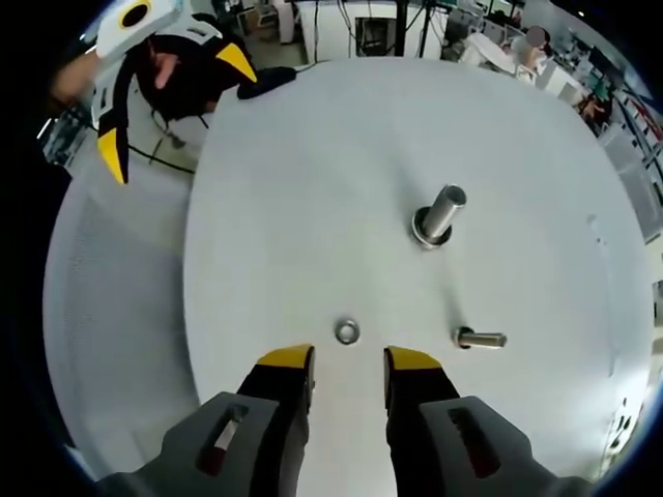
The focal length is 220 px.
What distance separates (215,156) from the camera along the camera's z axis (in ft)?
0.779

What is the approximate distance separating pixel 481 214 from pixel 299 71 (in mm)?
382

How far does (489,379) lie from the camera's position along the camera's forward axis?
0.136 meters

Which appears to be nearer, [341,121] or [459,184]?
[459,184]

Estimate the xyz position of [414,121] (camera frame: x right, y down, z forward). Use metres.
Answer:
(0.096, -0.167, 0.232)

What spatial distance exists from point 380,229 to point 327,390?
14.1 cm

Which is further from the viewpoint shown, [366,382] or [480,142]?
[480,142]

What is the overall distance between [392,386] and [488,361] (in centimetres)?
13.6

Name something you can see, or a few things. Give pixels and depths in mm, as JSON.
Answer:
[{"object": "small bolt", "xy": [480, 338], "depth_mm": 118}, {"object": "large bolt", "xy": [439, 213], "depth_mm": 134}]

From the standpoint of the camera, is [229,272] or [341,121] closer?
[229,272]

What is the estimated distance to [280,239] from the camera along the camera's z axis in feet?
0.627

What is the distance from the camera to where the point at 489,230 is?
0.180 metres

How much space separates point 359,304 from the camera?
16.8 centimetres

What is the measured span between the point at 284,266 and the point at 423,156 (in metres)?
0.183

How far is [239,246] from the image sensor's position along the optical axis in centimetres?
19.2

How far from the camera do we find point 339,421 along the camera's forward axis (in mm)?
138

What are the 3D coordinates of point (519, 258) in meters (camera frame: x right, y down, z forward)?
(0.182, 0.005, 0.168)

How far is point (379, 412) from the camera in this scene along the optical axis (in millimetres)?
138
